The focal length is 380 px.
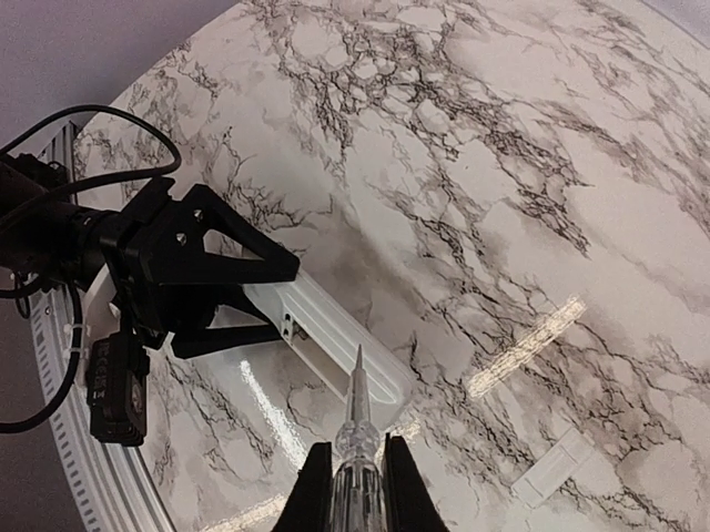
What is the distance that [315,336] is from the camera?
0.629 feet

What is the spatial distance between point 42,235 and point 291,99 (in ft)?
0.85

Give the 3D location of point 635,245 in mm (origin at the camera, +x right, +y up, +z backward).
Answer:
(206, 13, -219)

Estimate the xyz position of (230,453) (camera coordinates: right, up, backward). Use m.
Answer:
(-0.087, -0.142, -0.253)

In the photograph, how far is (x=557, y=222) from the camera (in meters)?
0.24

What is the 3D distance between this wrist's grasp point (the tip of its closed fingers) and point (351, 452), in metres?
0.002

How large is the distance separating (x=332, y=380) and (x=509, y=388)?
11.3cm

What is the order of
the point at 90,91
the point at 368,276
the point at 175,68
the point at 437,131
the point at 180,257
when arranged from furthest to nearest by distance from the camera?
the point at 90,91 → the point at 175,68 → the point at 437,131 → the point at 368,276 → the point at 180,257

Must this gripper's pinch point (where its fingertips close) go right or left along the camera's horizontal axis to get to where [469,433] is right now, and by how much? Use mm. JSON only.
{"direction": "right", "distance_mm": 75}

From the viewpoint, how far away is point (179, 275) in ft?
0.59

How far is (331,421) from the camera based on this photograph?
0.795 ft

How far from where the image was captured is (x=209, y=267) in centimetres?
18.6

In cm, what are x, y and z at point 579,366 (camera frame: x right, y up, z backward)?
(15.0, -6.6, -20.9)

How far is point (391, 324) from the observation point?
0.25 metres

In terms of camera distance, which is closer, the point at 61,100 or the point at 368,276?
the point at 368,276

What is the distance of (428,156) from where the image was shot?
0.29 metres

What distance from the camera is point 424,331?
0.24 metres

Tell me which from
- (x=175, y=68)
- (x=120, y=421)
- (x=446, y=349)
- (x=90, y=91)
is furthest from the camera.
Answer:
(x=90, y=91)

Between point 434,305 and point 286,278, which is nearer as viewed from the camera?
point 286,278

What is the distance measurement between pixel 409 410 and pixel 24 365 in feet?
1.52

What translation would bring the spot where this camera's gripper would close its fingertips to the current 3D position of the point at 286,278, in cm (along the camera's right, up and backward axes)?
(-3.4, 4.3, -10.6)

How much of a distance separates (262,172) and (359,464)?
285mm

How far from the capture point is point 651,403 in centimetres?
18.4

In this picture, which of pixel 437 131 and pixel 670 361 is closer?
pixel 670 361

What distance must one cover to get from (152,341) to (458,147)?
266 millimetres

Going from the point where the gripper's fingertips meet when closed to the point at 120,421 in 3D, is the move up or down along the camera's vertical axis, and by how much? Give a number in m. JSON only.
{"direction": "down", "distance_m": 0.021}
